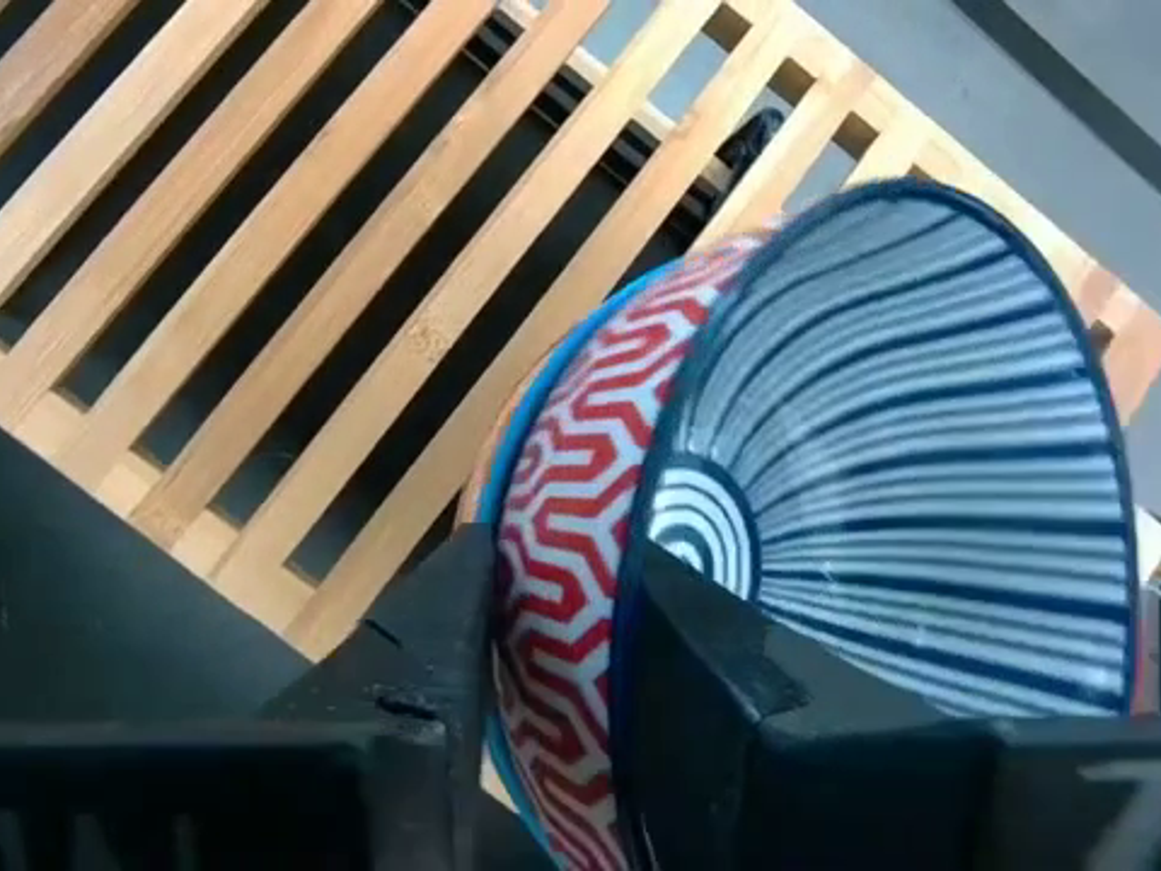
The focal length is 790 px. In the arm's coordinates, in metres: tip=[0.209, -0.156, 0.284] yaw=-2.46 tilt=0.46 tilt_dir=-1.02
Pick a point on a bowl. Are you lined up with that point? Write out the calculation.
Bowl: at (903, 460)
Where the gripper would land: (564, 565)
Error right in the image ≈ 0.069 m
Error up in the image ≈ 0.017 m
Image right, in the arm's axes = (cos(yaw), sin(yaw)) = (cos(-2.46), sin(-2.46)) = (-0.777, -0.630)
Image up, in the arm's axes = (-sin(yaw), cos(yaw)) = (0.630, -0.777)
Move = error right × image right + error up × image up = 0.069 × (-0.777, -0.630) + 0.017 × (0.630, -0.777) = (-0.043, -0.057) m
Goal = tip + move = (0.209, -0.156) + (-0.043, -0.057) = (0.166, -0.213) m
Distance to move = √((-0.043)² + (-0.057)²) = 0.071 m
Lined up (within 0.02 m)? 0.071 ≥ 0.02, so no
